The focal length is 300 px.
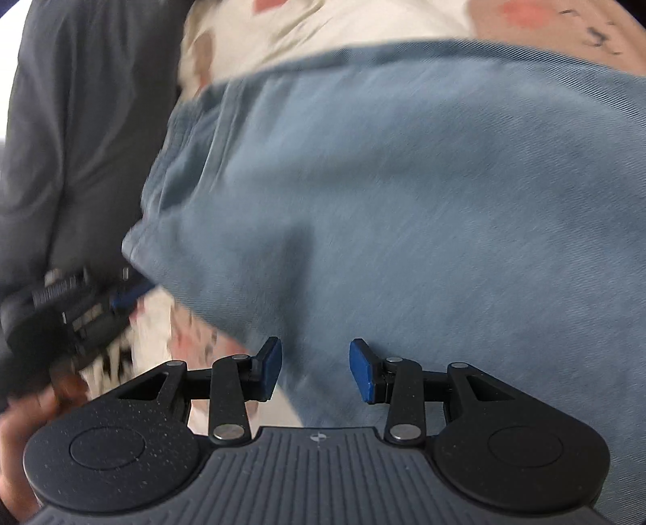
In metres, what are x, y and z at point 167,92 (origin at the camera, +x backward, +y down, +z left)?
(-0.444, -0.344, 0.291)

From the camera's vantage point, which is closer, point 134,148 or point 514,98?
point 514,98

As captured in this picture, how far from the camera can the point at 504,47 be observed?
11.2 cm

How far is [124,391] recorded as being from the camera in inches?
2.66

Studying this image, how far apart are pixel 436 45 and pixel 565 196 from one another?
0.120m

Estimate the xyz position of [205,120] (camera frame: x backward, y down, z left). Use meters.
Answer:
(-0.261, -0.154, 0.115)

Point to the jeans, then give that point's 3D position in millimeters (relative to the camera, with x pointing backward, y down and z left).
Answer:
(403, 181), at (-155, -50, -46)

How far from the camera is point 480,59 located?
12.4cm

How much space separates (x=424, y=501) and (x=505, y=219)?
0.435 ft

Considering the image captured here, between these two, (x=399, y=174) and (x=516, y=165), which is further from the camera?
(x=399, y=174)

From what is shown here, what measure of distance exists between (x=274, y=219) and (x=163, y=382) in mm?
142

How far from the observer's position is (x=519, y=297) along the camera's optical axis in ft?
0.394

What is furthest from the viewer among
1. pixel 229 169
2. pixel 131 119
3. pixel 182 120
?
pixel 131 119

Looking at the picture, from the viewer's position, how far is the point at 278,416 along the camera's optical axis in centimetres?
21.1

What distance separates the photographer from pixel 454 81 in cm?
12.9

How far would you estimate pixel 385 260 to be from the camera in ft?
0.529

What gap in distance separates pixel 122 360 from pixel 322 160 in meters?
0.537

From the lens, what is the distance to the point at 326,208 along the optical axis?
0.604 ft
